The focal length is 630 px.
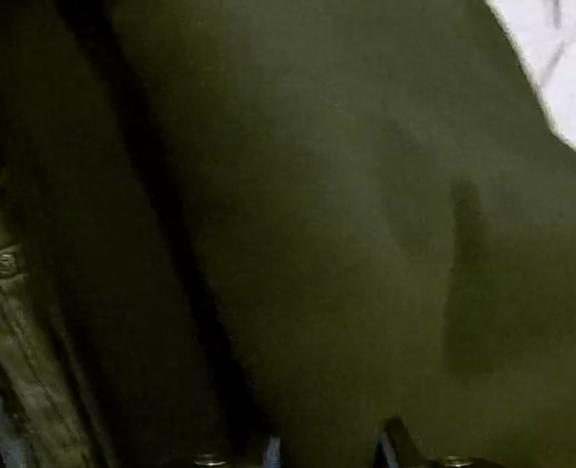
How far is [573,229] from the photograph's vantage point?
198 mm

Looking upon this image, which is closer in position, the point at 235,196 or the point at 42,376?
the point at 235,196

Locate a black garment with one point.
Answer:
(333,137)

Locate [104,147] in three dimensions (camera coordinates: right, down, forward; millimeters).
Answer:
(-51, -24, 170)

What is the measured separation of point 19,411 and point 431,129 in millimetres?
172

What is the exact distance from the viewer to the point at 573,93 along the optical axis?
0.441m

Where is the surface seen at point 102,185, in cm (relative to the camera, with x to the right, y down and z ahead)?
(-5.1, -1.4, 16.7)

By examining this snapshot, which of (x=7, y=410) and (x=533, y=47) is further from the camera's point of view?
(x=533, y=47)

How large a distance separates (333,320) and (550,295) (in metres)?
0.092

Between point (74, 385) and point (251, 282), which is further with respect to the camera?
point (74, 385)

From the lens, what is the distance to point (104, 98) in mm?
173

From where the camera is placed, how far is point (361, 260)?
137 millimetres

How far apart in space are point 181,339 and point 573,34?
482 millimetres

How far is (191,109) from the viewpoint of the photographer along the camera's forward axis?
0.152m

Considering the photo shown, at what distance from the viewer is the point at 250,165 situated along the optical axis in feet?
0.462

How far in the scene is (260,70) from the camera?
0.158 metres

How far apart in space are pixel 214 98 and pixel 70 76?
2.07 inches

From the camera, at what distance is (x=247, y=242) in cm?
13.4
